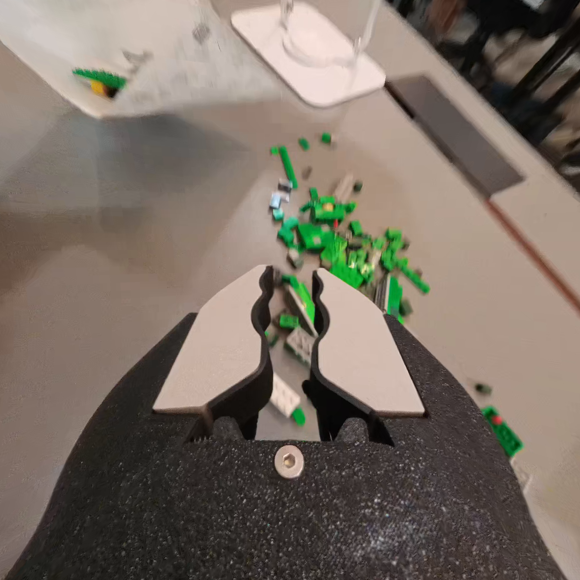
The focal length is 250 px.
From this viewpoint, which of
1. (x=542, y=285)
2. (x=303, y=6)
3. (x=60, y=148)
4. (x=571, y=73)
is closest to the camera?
(x=60, y=148)

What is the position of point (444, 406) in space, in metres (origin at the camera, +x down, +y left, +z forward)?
(0.030, -0.039, 0.063)

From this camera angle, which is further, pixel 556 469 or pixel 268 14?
pixel 268 14

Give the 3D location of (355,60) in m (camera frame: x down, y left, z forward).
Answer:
(-0.363, -0.104, 0.393)

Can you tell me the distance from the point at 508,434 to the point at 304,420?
16.2cm

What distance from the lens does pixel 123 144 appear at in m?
0.27

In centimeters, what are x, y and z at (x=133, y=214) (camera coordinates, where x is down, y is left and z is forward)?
(-7.4, 15.3, 24.5)

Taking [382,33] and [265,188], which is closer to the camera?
[265,188]

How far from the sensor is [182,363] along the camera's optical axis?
7.4cm

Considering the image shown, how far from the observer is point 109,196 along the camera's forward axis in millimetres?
247

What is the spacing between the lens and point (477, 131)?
1.301 feet

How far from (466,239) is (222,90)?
1.017 ft

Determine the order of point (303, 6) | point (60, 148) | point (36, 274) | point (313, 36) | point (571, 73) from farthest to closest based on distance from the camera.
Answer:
1. point (571, 73)
2. point (303, 6)
3. point (313, 36)
4. point (60, 148)
5. point (36, 274)

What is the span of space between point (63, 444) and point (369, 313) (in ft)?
0.74

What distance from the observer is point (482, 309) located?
27.3 centimetres

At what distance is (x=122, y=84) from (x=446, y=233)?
0.36 m

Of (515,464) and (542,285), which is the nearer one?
(515,464)

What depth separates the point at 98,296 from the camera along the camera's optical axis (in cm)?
21.3

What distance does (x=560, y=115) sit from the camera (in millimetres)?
1334

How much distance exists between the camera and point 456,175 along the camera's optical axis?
0.35 metres

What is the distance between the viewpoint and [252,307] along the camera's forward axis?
3.78 inches

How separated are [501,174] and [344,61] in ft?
0.97

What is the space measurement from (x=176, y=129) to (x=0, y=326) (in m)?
0.25
